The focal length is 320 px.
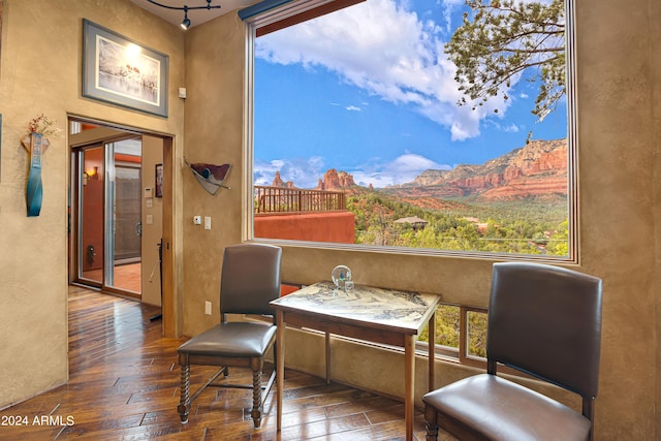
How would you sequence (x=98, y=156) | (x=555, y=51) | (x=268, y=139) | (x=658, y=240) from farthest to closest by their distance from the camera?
1. (x=98, y=156)
2. (x=268, y=139)
3. (x=555, y=51)
4. (x=658, y=240)

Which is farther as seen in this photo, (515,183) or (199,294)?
(199,294)

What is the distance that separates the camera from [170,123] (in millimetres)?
3189

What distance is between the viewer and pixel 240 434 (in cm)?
190

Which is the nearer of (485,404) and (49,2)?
(485,404)

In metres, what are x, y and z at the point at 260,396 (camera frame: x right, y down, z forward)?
(-0.43, 1.07, 1.97)

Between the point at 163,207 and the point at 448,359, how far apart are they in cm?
296

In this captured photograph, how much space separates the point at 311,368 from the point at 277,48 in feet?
9.95

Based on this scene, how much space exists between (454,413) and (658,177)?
59.6 inches

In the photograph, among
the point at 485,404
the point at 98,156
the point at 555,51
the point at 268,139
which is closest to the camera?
the point at 485,404

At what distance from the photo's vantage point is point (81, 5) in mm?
2469

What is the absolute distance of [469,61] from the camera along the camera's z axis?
2.28m

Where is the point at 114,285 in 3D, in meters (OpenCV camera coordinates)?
(-3.33, 1.00, 4.96)

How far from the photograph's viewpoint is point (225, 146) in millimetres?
3055

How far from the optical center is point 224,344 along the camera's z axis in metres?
1.95

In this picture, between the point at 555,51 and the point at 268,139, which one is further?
the point at 268,139

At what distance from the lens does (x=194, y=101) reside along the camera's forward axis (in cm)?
325

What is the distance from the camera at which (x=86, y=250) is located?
5426 millimetres

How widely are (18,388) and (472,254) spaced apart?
3179mm

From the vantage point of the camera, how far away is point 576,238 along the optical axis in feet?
5.86

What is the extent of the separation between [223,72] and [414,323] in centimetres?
282

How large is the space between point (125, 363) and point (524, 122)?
3630 mm

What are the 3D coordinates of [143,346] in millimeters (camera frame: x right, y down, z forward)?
(-1810, 1217, 3111)
